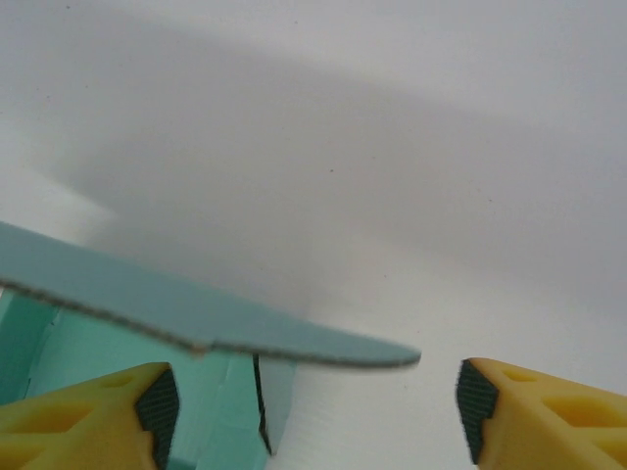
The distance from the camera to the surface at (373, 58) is 254 mm.
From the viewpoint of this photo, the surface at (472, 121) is 242 mm away.
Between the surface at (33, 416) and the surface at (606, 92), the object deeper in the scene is the surface at (606, 92).
